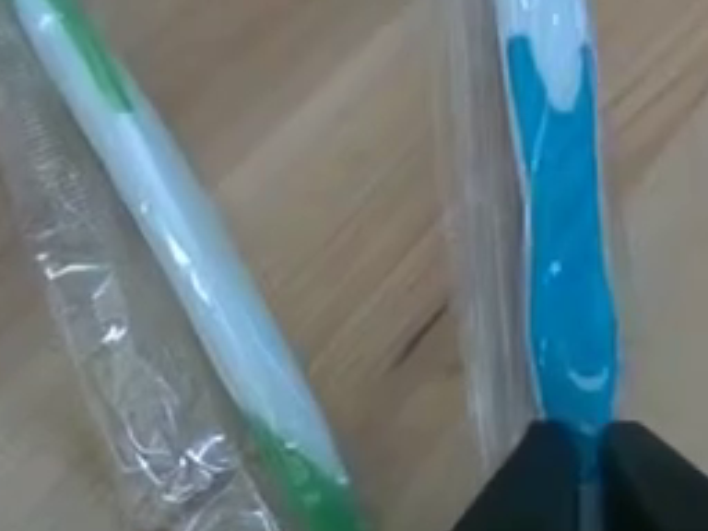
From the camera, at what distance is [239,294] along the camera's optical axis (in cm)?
9.7

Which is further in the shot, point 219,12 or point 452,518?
point 219,12

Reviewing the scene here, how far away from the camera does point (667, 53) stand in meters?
0.113

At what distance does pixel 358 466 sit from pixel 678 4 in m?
0.074

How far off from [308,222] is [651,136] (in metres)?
0.044

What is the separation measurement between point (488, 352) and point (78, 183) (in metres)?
0.046

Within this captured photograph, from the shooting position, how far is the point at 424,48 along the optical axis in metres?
0.112

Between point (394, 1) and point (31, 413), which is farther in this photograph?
point (394, 1)

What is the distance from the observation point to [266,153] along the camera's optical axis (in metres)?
0.108

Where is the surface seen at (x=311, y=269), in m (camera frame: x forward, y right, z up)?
(0.102, -0.004, -0.001)

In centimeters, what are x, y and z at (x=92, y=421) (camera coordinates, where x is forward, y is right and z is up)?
(9.2, -2.5, -1.5)

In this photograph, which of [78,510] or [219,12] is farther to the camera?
[219,12]

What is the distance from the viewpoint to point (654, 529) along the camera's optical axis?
0.073 metres

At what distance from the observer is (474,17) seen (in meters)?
0.112

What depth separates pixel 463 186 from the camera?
10.4cm

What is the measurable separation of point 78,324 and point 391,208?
0.035 metres

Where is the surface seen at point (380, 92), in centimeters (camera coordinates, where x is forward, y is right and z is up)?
(11.1, 0.4, 2.1)

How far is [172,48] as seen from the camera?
11.2cm

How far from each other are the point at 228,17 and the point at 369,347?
0.147ft

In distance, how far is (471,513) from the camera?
7.8 centimetres

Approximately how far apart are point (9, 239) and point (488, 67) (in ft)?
0.184
